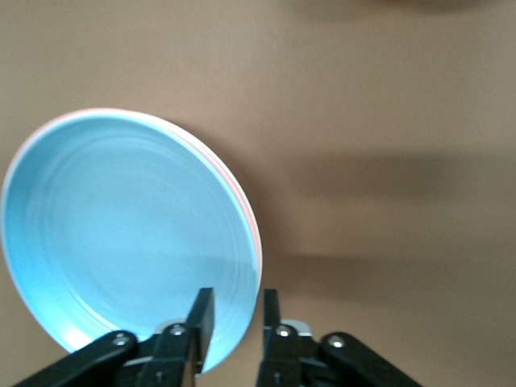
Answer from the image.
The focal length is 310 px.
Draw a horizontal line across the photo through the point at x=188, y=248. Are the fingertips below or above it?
below
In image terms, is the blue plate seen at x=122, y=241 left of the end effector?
yes
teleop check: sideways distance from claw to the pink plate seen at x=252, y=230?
0.7 cm to the right
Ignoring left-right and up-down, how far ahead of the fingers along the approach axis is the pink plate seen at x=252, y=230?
3.3 cm
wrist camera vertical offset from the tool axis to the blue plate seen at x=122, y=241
1.7 cm up
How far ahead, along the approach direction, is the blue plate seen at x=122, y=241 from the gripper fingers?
7.2 cm
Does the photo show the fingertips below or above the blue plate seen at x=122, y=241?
below
